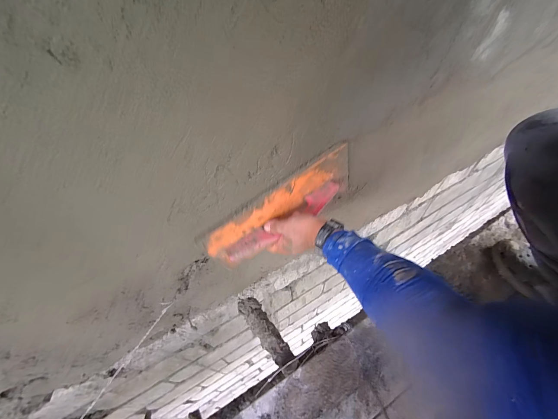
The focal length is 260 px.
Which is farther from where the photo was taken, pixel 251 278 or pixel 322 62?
pixel 251 278

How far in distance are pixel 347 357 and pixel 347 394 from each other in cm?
7.0

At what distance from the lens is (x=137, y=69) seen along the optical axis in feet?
0.83

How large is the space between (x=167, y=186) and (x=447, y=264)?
0.73 metres

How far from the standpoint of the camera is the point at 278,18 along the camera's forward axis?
0.29 m

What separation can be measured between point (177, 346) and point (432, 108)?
1.05 m

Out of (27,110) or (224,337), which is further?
(224,337)

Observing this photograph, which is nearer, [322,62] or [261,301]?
[322,62]

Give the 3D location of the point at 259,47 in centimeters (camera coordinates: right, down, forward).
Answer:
(-2.3, -18.9, 30.0)

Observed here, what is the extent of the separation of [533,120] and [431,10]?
0.28m

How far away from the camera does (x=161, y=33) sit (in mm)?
245

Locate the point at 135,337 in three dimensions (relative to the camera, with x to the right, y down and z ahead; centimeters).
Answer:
(-33.6, 29.9, 59.9)

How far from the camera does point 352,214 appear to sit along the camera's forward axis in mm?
763

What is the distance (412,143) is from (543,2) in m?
0.37

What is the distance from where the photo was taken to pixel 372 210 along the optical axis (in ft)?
2.76

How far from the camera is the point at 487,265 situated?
69.8cm

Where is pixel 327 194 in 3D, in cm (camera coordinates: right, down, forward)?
(10.0, -3.2, 52.7)

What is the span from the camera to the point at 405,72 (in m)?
0.46

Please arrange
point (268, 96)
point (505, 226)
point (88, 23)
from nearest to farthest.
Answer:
point (88, 23), point (268, 96), point (505, 226)

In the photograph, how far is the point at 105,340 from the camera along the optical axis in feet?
1.80

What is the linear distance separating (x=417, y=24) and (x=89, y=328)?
777 mm

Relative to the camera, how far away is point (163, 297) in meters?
0.55

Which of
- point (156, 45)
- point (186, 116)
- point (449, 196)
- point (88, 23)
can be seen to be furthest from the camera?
point (449, 196)
